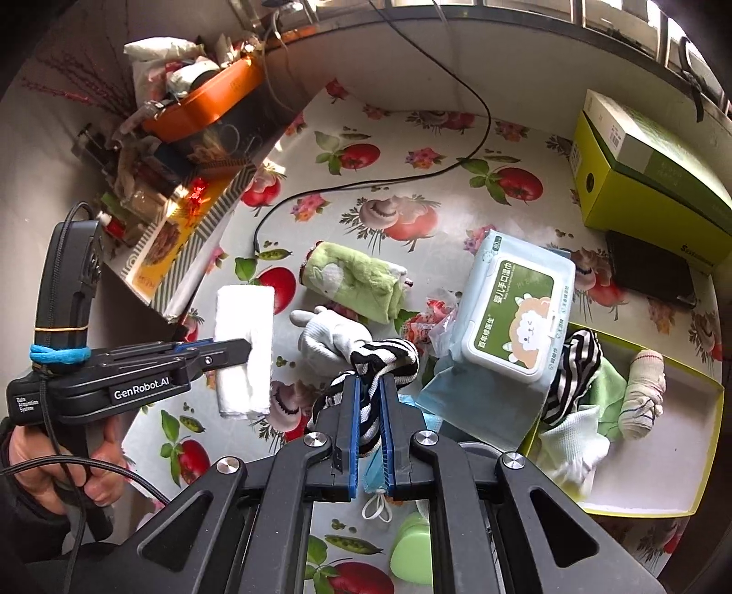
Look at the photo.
Operator: Using the camera axes x right, y forward, z up, what are the x, y, z coordinates of the black-and-white striped sock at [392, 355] in inches?
Robot: (0.5, 4.9, -0.8)
